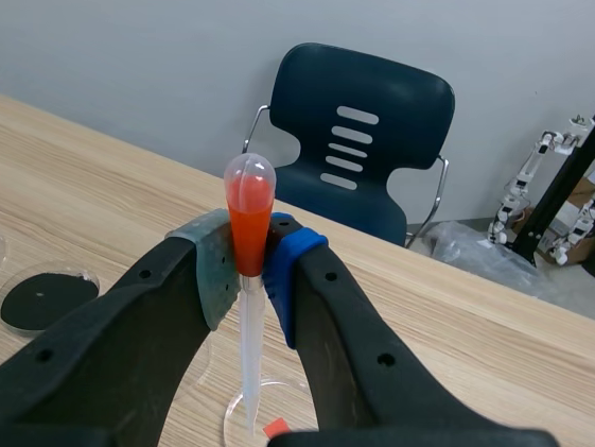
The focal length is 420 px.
[INFO] plastic dropper (x, y): (248, 231)
